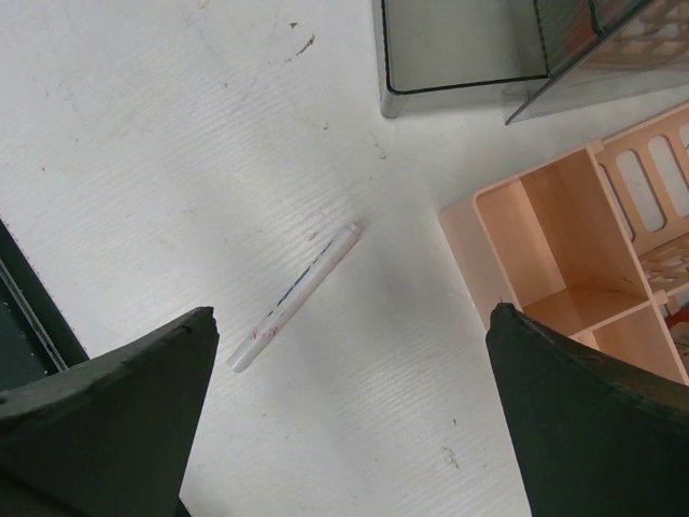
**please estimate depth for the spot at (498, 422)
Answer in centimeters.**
30.9 centimeters

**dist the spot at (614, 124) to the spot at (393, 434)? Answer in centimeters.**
25.7 centimeters

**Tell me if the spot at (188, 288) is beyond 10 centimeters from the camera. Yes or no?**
yes

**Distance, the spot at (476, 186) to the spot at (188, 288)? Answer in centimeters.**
20.3 centimeters

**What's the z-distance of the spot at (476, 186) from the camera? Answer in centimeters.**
31.0 centimeters

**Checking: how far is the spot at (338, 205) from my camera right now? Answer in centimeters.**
31.0 centimeters

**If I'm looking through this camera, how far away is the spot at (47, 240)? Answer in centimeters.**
31.0 centimeters

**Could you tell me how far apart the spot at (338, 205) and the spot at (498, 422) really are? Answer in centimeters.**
18.2 centimeters

